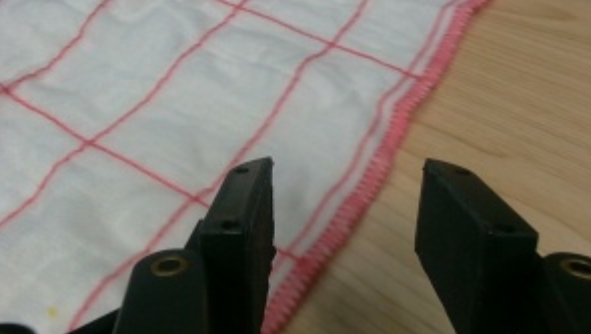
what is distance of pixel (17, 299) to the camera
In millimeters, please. It's 130 millimeters away.
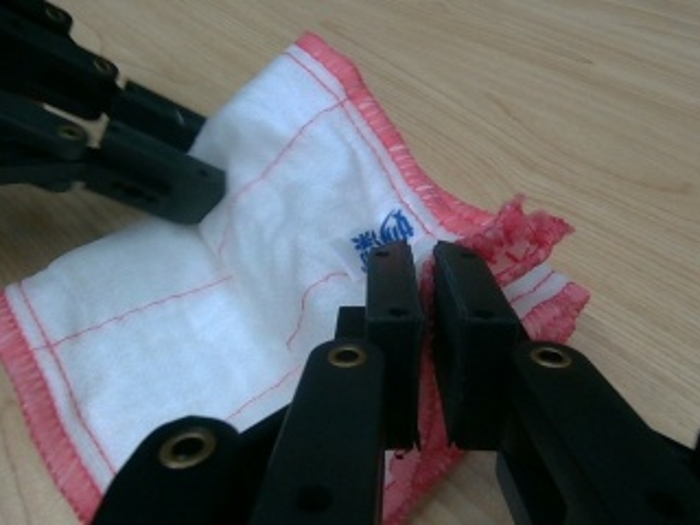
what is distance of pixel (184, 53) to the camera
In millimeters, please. It's 273 millimeters away.
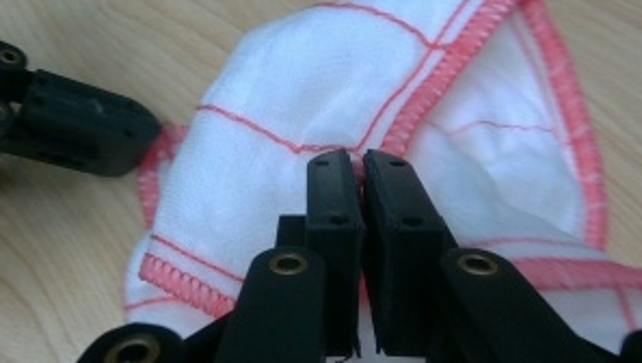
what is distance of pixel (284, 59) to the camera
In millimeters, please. It's 126 millimeters away.
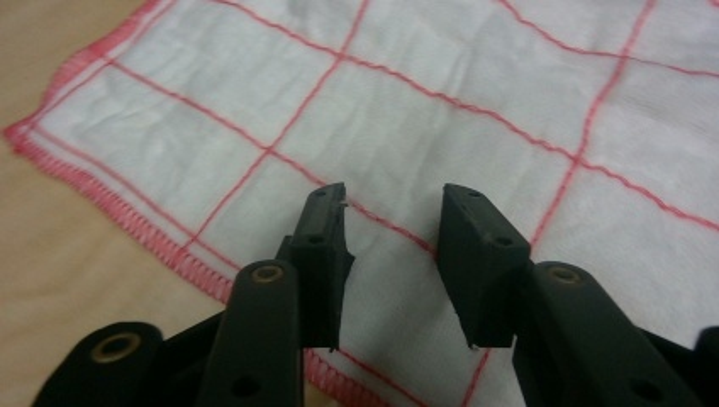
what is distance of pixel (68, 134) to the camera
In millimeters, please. It's 159 millimeters away.
